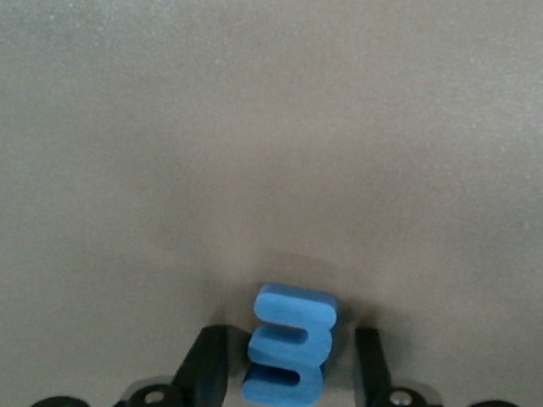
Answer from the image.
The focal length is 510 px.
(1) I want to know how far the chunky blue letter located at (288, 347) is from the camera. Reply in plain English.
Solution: Along the camera's viewing axis, the chunky blue letter located at (288, 347) is 149 mm out.
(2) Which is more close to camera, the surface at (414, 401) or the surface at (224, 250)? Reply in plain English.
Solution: Weighing the surface at (414, 401) against the surface at (224, 250) for camera distance, the nearer is the surface at (414, 401).
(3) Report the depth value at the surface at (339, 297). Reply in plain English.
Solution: The photo places the surface at (339, 297) at a depth of 151 mm.
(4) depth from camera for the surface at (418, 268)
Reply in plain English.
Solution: In camera coordinates, the surface at (418, 268) has a depth of 146 mm.
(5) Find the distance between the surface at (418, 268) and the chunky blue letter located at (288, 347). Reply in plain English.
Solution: A straight line from the surface at (418, 268) to the chunky blue letter located at (288, 347) would be 44 mm long.
